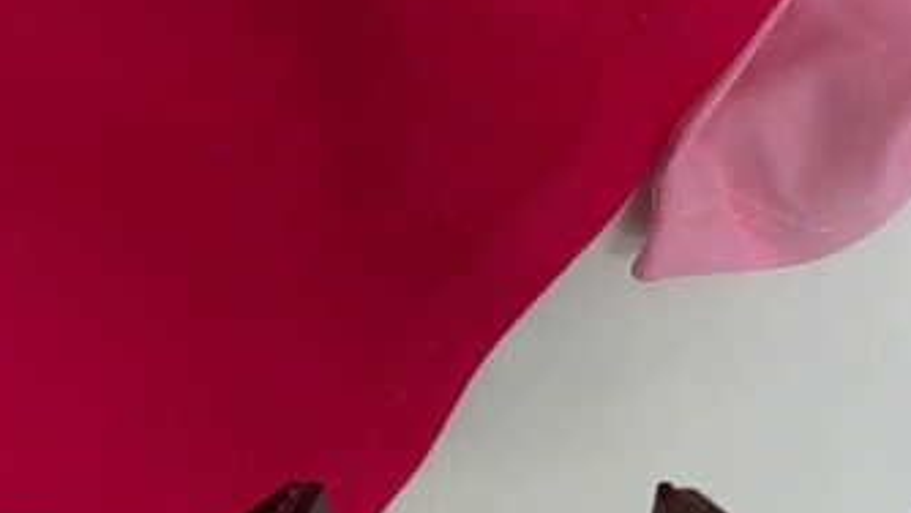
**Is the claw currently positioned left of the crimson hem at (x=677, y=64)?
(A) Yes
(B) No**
(A)

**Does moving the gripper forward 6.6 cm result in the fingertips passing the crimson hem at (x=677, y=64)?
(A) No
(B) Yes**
(A)

